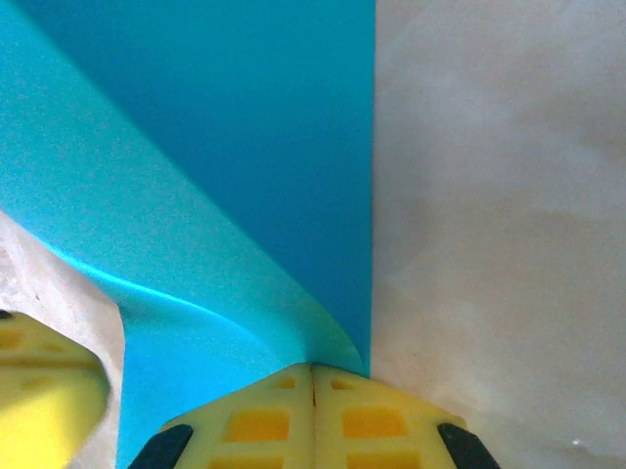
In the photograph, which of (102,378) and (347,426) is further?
(102,378)

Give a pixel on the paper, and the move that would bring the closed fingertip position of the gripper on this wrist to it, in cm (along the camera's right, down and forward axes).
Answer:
[215,166], offset (-2.1, -5.1, -1.1)

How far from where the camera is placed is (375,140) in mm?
64

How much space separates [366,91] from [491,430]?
0.064m

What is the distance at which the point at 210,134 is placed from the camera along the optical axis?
0.260 feet

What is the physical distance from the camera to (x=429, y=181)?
61 millimetres

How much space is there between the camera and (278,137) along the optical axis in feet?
0.235

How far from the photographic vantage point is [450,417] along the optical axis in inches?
2.70

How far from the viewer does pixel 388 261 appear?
7.1 centimetres

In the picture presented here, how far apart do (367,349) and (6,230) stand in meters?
0.211

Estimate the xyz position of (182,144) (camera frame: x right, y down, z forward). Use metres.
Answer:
(-0.029, -0.021, 0.084)

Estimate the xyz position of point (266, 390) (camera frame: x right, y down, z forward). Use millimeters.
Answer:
(-9, 30, 76)

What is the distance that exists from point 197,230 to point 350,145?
0.154 ft

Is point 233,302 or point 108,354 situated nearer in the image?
point 233,302

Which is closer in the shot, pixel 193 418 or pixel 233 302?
pixel 193 418

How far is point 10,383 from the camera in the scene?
9.1cm

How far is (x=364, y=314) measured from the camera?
0.077m

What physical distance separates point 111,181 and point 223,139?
43 mm
